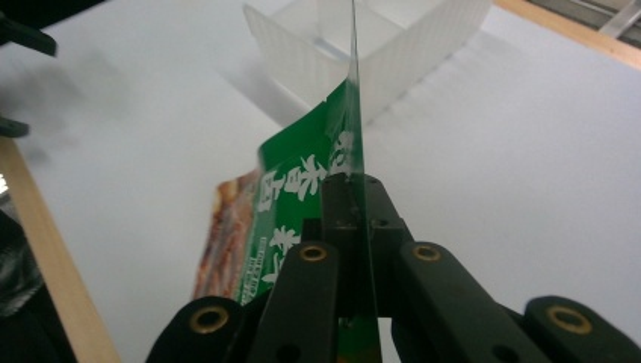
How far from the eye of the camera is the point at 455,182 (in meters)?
0.275

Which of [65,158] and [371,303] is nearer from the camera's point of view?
[371,303]

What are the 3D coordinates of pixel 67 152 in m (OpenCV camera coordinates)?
(-0.252, -0.029, 0.325)

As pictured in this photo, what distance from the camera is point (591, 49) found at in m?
0.338

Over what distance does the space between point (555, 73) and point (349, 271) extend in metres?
0.359

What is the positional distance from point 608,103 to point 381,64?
23.1 cm

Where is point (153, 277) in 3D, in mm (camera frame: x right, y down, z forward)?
(-131, 76, 257)

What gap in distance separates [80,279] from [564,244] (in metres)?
0.376

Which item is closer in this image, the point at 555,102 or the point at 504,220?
the point at 504,220

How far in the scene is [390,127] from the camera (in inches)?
12.11

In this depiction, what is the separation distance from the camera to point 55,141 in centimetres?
33.3

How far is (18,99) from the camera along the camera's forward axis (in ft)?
1.197

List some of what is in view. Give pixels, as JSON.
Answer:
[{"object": "pouch", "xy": [303, 188]}, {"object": "box", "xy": [363, 46]}]

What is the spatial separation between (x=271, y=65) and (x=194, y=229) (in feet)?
0.557

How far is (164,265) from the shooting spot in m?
0.261

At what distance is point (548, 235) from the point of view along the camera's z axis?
0.246 meters

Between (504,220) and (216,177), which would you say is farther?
(216,177)

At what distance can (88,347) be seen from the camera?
0.779ft
